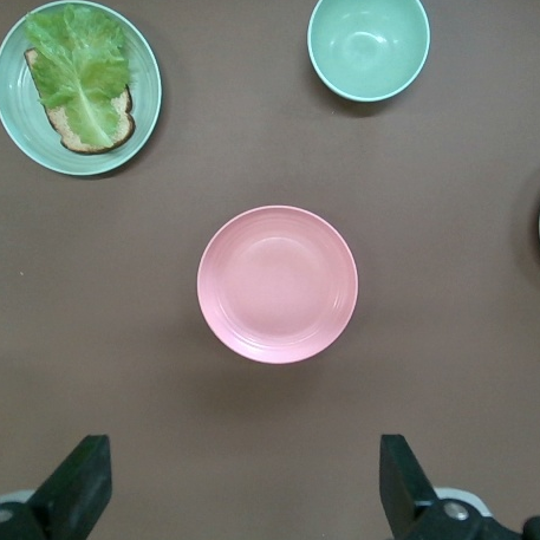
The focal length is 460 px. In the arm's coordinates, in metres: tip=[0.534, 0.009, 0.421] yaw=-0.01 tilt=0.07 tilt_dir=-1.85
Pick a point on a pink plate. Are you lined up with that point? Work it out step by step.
Pink plate: pixel (278, 279)
Spot straight below the gripper: (273, 269)
Error right in the picture ≈ 0.006 m
Error up in the picture ≈ -0.013 m
Picture right, in the arm's axes = (cos(yaw), sin(yaw)) = (cos(-0.01), sin(-0.01)) = (1.000, -0.010)
Picture up, in the arm's axes = (-sin(yaw), cos(yaw)) = (0.010, 1.000)
Move = error right × picture right + error up × picture up = 0.006 × (1.000, -0.010) + (-0.013) × (0.010, 1.000) = (0.006, -0.013) m
New position = tip + move = (0.534, 0.009) + (0.006, -0.013) = (0.540, -0.004) m
Distance to move = √(0.006² + (-0.013)²) = 0.014 m
Lined up (within 0.02 m)? 0.014 < 0.02, so yes
